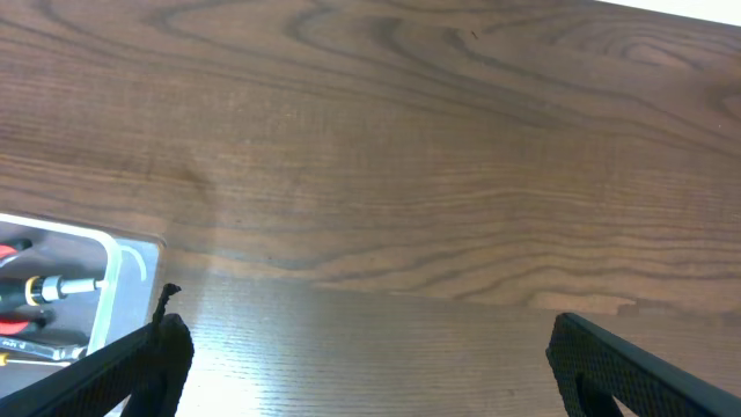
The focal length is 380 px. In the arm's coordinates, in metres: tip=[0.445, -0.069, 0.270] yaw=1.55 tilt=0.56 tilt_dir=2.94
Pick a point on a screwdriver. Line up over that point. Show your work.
Screwdriver: at (39, 290)
Where the gripper would land: (335, 276)
Error right in the image ≈ -0.269 m
Error up in the image ≈ -0.014 m
Image right, in the arm's axes = (cos(yaw), sin(yaw)) = (cos(1.55), sin(1.55)) = (0.021, 1.000)
Image up, in the arm's axes = (-sin(yaw), cos(yaw)) = (-1.000, 0.021)
Move = error right × image right + error up × image up = -0.269 × (0.021, 1.000) + (-0.014) × (-1.000, 0.021) = (0.008, -0.269) m
Target = tip + move = (0.445, -0.069) + (0.008, -0.269) = (0.453, -0.338) m
Length of the move = √(0.008² + (-0.269)²) = 0.269 m
Lined up before moving (within 0.02 m)? 0.269 ≥ 0.02, so no
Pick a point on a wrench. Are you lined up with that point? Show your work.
Wrench: at (52, 352)
Where the gripper would land: (335, 276)
Error right in the image ≈ -0.257 m
Error up in the image ≈ -0.069 m
Image right, in the arm's axes = (cos(yaw), sin(yaw)) = (cos(1.55), sin(1.55)) = (0.021, 1.000)
Image up, in the arm's axes = (-sin(yaw), cos(yaw)) = (-1.000, 0.021)
Move = error right × image right + error up × image up = -0.257 × (0.021, 1.000) + (-0.069) × (-1.000, 0.021) = (0.064, -0.258) m
Target = tip + move = (0.445, -0.069) + (0.064, -0.258) = (0.509, -0.327) m
Length of the move = √(0.064² + (-0.258)²) = 0.266 m
Lined up (within 0.02 m)? 0.266 ≥ 0.02, so no
